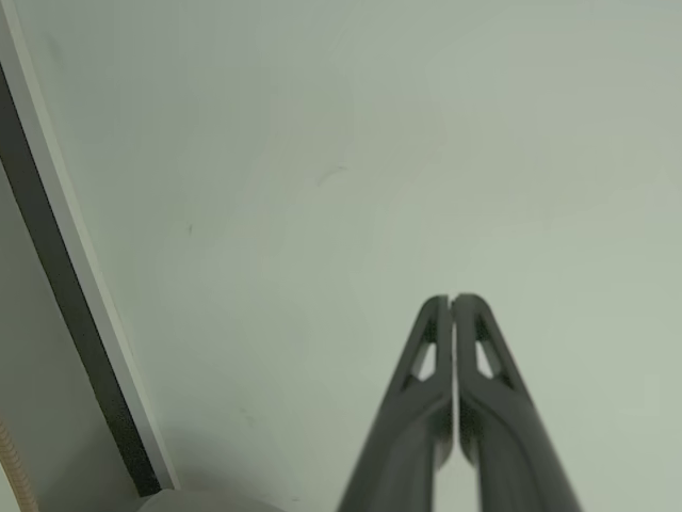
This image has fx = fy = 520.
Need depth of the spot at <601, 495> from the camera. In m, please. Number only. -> 0.731
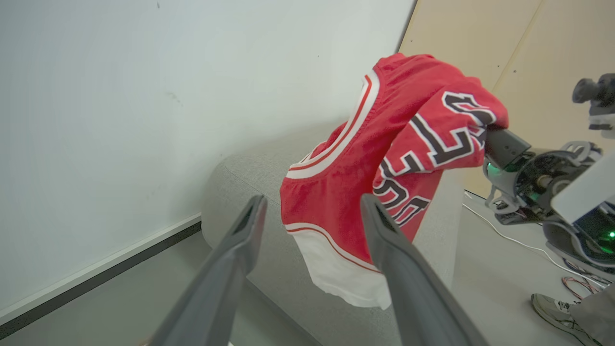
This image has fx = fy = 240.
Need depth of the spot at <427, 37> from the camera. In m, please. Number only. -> 1.292
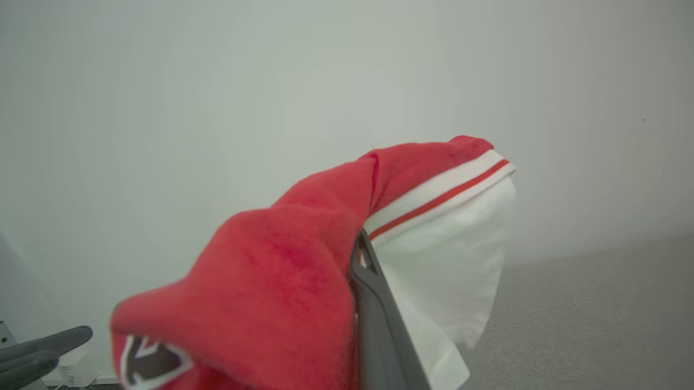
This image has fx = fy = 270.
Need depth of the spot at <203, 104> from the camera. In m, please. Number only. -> 0.557
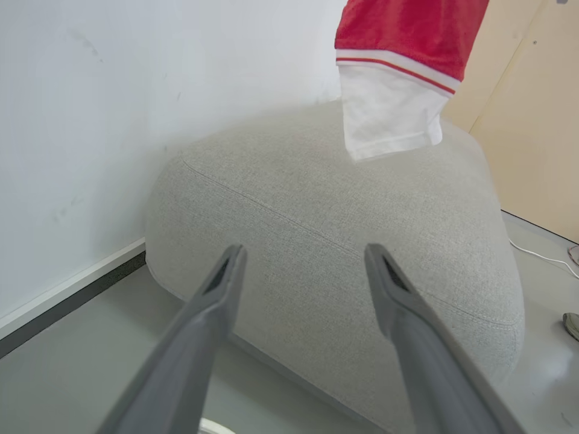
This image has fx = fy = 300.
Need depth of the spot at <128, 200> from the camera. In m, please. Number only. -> 0.544
